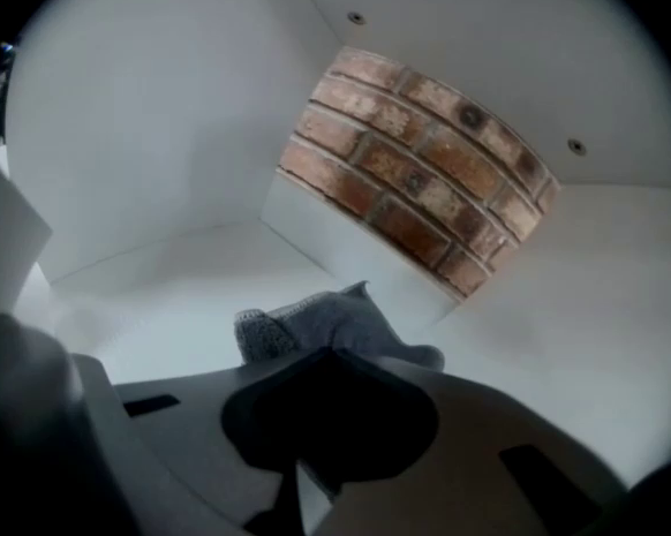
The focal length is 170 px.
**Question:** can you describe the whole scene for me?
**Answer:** the view looks past a dark gripper into a white, box-like space with flat panels. a crumpled grey piece of fabric sits right at the gripper's tip, and a patch with a reddish-brown brick pattern shows through an opening behind it. the corners of the picture are dark and the edges look curved by the lens.

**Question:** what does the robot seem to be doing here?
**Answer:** it seems to be picking up or placing a grey piece of fabric inside a white box-like space.

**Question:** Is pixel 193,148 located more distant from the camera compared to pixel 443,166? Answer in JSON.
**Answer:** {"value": false}

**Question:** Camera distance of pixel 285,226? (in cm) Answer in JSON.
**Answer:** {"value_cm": 20.9}

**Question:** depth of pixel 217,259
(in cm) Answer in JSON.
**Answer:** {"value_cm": 13.7}

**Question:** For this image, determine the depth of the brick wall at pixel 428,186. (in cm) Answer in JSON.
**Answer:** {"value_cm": 20.3}

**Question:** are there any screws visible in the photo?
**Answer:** yes, there are

